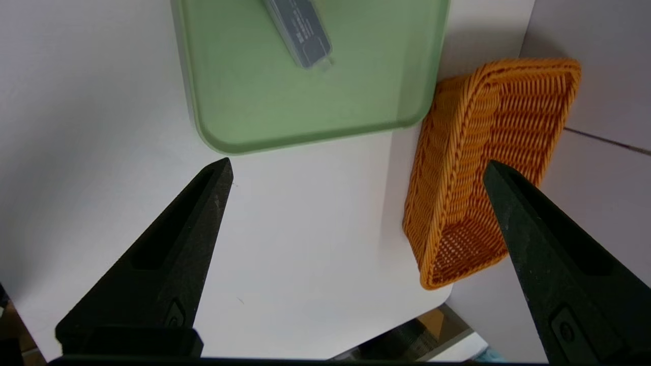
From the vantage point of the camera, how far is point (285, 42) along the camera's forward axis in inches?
11.41

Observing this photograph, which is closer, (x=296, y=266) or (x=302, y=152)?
(x=302, y=152)

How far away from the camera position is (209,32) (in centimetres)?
26.0

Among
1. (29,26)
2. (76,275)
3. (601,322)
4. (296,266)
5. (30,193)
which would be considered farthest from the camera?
(296,266)

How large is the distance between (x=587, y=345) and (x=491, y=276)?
0.566 m

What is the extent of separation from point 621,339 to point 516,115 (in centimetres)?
45.4

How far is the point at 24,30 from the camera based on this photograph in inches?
8.33

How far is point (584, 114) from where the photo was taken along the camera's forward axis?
39.7cm

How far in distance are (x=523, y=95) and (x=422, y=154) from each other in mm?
158

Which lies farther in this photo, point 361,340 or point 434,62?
point 361,340

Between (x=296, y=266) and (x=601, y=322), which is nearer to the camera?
(x=601, y=322)

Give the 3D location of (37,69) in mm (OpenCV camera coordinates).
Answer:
(-198, -79, 222)

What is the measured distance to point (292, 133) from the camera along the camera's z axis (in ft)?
1.098

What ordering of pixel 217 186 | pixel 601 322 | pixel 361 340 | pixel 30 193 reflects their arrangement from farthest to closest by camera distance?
pixel 361 340 → pixel 30 193 → pixel 217 186 → pixel 601 322

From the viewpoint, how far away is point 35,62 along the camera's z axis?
22.0 centimetres

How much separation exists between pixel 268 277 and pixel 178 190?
0.526ft

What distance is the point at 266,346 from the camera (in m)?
0.456

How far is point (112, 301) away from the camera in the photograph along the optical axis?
6.5 centimetres

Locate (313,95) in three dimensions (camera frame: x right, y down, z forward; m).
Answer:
(-0.014, -0.089, 0.327)

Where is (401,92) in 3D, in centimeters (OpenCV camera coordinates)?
(8.4, -10.7, 37.8)

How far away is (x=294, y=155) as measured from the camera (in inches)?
13.71

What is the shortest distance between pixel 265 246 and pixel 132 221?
13.9cm

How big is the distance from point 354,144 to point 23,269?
1.063ft
